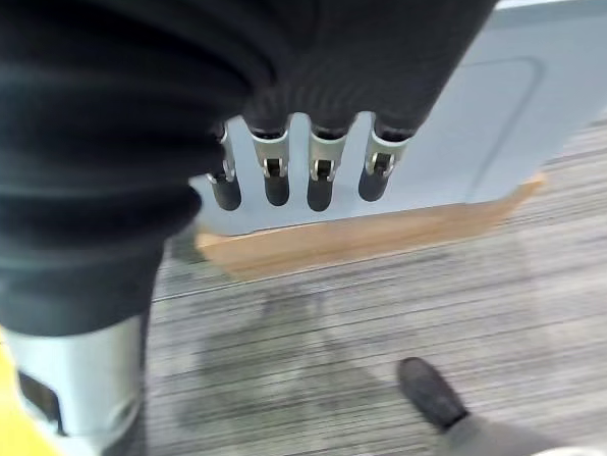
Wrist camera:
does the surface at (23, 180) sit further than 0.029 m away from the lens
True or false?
True

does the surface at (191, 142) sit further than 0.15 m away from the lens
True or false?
False

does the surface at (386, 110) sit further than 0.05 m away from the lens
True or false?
True

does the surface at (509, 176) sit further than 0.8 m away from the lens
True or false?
False

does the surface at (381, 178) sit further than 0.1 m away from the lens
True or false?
True

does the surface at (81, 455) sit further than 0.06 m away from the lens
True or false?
True

